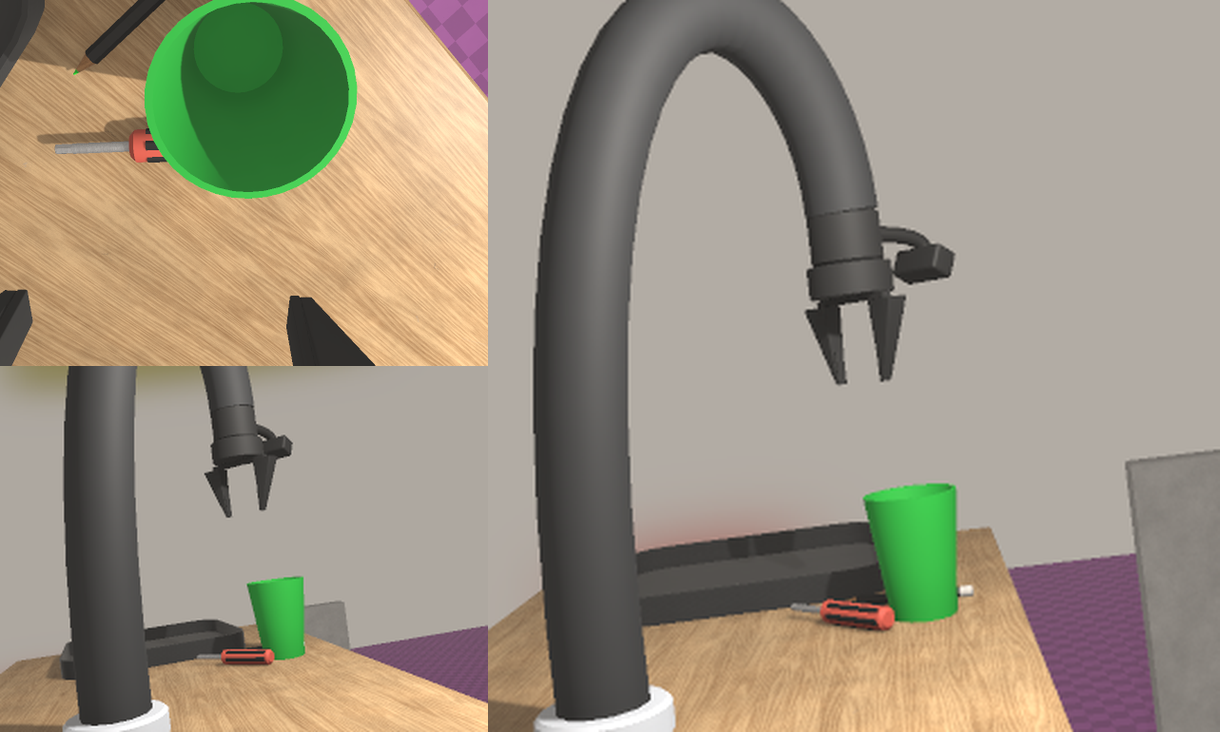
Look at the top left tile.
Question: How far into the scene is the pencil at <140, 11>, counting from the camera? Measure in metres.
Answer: ~0.254 metres

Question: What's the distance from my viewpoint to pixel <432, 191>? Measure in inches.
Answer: ~12.7 inches

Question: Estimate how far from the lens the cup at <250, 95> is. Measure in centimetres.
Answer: ~27.6 centimetres

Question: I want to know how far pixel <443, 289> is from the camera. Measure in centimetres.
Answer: ~36.0 centimetres

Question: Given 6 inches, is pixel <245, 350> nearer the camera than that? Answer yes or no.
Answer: no

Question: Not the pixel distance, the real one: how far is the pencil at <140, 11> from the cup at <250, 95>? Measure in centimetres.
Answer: ~7.3 centimetres

